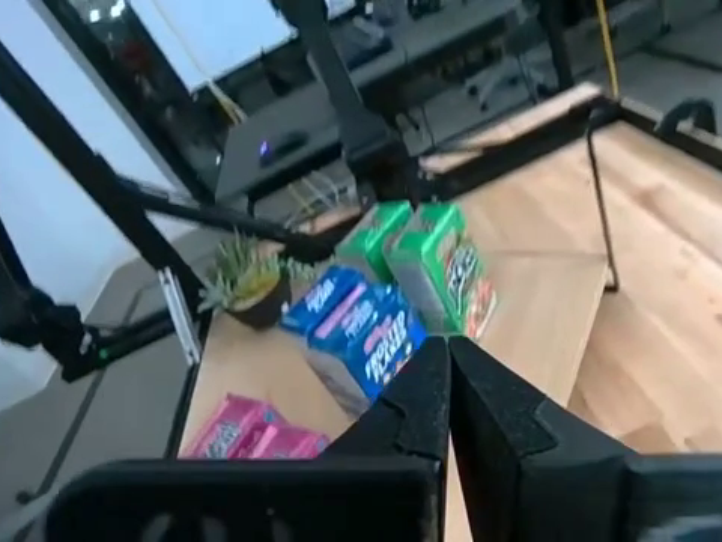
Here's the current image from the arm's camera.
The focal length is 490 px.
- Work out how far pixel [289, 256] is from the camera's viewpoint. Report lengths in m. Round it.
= 0.80
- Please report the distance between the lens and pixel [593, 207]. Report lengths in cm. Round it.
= 61
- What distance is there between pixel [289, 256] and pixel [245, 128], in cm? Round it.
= 92
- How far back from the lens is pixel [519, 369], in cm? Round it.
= 41
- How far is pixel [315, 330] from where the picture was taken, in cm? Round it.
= 38
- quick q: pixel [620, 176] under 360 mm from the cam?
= No.
